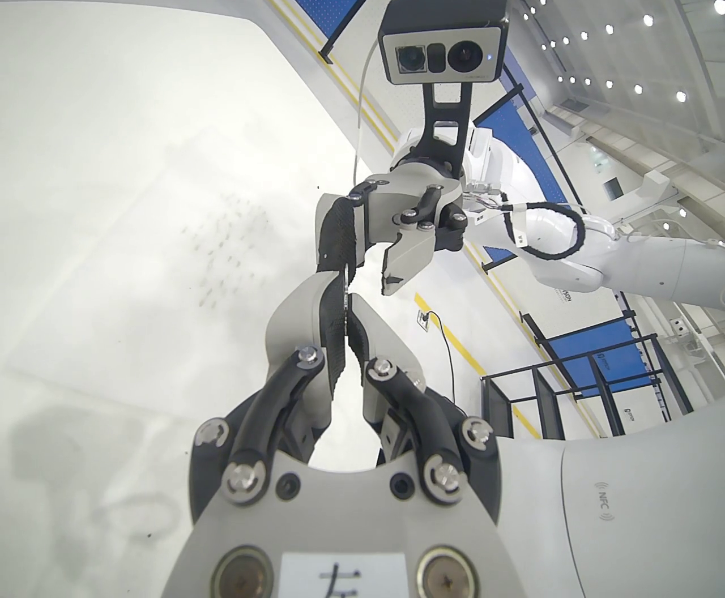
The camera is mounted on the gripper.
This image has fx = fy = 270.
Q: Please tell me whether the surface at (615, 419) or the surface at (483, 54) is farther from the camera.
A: the surface at (615, 419)
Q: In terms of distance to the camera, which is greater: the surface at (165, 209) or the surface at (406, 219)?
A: the surface at (165, 209)
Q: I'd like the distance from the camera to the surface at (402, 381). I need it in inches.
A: approximately 3.6 inches
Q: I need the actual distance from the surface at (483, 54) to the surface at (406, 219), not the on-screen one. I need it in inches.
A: approximately 3.7 inches
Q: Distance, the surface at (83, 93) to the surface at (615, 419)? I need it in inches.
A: approximately 93.9 inches
